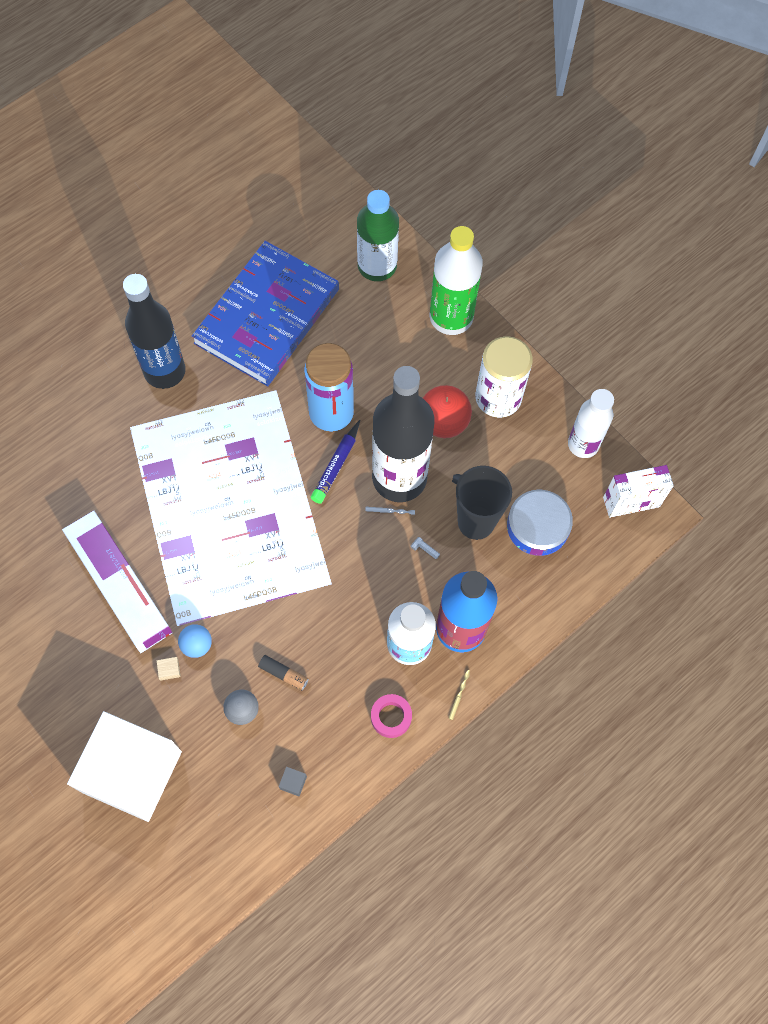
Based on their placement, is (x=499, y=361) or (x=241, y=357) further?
(x=241, y=357)

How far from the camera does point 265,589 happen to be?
1590mm

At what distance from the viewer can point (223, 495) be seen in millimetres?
1636

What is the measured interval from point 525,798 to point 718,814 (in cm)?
35.7

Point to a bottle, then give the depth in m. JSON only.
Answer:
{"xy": [455, 283], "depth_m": 1.596}

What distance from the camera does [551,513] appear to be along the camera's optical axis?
1596 millimetres

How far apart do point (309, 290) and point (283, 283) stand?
3.9 centimetres

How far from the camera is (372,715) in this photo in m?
1.515

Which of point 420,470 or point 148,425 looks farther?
point 148,425

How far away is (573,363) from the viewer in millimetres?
2536

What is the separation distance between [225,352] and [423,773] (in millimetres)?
946

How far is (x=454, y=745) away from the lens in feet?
7.389

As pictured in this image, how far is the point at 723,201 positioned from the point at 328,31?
100.5 cm

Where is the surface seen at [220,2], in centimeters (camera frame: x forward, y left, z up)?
(285.8, 39.0, 121.5)

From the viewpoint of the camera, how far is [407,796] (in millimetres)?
2218

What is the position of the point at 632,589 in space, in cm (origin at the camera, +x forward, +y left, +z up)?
(236.4, -49.0, -15.3)

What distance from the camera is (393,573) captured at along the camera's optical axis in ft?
5.252

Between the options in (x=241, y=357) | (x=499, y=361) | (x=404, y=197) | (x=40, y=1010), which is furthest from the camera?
(x=404, y=197)
